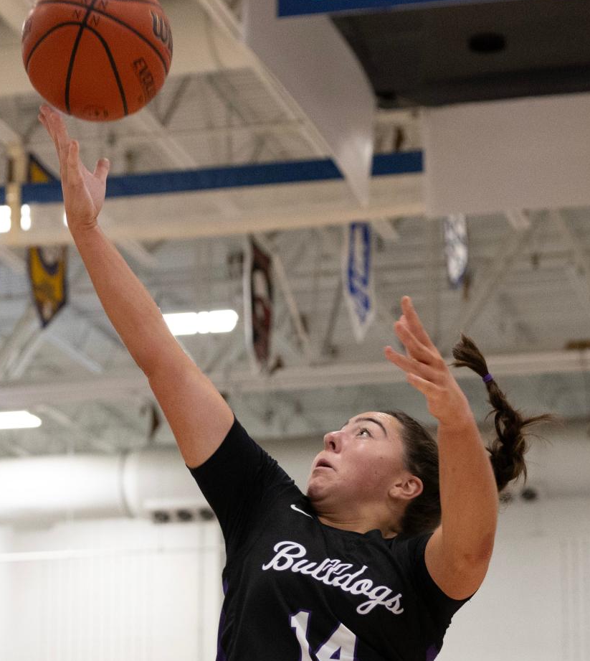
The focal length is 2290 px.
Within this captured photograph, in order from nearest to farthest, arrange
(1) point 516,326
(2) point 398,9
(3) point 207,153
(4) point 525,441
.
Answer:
(4) point 525,441 → (2) point 398,9 → (3) point 207,153 → (1) point 516,326

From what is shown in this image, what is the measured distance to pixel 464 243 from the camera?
17.7 meters

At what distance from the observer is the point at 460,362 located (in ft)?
12.7

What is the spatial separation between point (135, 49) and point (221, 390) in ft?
48.7

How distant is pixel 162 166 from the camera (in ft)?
70.1

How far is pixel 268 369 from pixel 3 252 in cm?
313

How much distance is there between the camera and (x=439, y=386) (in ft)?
10.9

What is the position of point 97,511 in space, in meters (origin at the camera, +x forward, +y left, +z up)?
(21.94, 1.89, -1.73)

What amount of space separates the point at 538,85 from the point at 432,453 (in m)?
5.50

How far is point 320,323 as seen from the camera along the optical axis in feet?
97.0

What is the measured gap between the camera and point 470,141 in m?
9.61

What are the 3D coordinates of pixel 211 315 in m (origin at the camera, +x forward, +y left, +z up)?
(23.25, 0.84, 0.15)

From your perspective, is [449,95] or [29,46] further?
[449,95]

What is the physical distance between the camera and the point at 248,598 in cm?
369

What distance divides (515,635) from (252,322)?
12.6ft

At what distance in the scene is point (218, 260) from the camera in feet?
85.0

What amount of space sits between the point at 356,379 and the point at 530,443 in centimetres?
1613

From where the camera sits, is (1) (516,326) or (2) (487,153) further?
(1) (516,326)

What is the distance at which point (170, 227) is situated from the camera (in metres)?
14.7

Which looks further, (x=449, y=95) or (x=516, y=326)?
(x=516, y=326)

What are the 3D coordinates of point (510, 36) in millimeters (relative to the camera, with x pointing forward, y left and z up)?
(9212, -866, 1176)

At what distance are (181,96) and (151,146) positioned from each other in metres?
2.88

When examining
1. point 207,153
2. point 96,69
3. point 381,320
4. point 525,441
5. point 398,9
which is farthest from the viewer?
point 381,320
